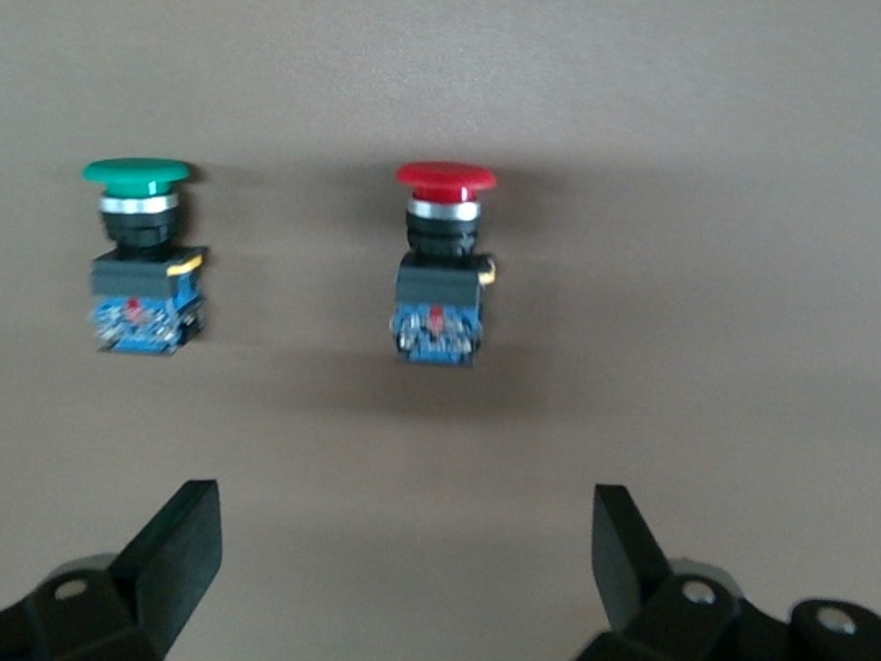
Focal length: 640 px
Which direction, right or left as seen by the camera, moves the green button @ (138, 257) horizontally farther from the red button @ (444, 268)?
Left.
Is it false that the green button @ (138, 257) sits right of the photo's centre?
Yes.
